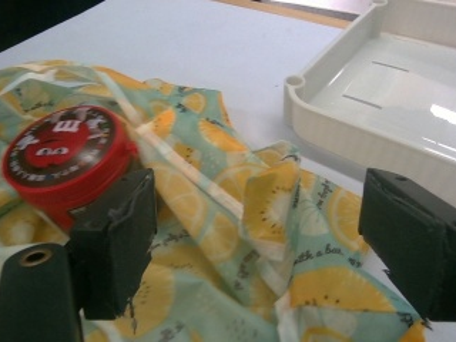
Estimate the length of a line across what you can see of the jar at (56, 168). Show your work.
Actual size ≈ 6.3 cm
Edges: (26, 200), (111, 113)
Size in pixels = √((111 − 26)² + (200 − 113)²) = 122 px
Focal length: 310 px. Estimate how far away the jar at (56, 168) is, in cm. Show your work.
Depth = focal length × actual size / size in pixels = 310 × 6.3 / 122 = 16.0 cm
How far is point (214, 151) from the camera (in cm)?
18.8
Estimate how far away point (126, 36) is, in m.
0.400
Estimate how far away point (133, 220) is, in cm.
7.9
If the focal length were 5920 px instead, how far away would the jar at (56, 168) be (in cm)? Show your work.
Depth = focal length × actual size / size in pixels = 5920 × 6.3 / 122 = 305.7 cm
